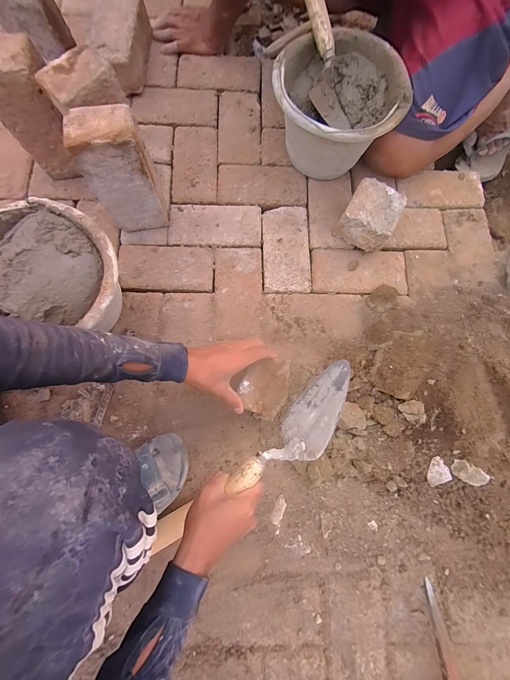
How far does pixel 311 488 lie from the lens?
531mm

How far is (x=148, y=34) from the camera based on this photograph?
70.2 cm

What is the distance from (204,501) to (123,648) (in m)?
0.141

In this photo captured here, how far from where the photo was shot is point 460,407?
49.2 centimetres

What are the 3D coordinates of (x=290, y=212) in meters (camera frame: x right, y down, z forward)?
(0.081, -0.294, 0.649)

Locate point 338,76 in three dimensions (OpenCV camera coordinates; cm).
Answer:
(17.1, -54.0, 57.5)

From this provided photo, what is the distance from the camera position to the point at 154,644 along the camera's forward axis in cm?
27.0

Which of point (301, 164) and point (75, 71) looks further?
point (301, 164)

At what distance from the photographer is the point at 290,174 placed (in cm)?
66.4

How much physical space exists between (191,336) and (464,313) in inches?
22.88

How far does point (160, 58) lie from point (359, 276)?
759 mm

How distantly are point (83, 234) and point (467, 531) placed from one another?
85.0 cm

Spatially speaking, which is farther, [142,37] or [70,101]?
[142,37]

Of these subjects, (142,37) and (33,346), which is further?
(142,37)

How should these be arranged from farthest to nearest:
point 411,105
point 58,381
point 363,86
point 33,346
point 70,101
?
1. point 363,86
2. point 411,105
3. point 70,101
4. point 58,381
5. point 33,346

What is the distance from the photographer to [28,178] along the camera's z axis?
655 millimetres

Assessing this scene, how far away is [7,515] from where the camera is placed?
137 mm

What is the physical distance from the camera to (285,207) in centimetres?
65.2

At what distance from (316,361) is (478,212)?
539 mm

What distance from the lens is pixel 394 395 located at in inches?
20.47

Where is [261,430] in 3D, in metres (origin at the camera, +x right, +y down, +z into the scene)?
(0.013, 0.176, 0.546)

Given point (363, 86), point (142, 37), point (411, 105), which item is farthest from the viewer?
point (142, 37)

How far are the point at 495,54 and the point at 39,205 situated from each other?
854 millimetres
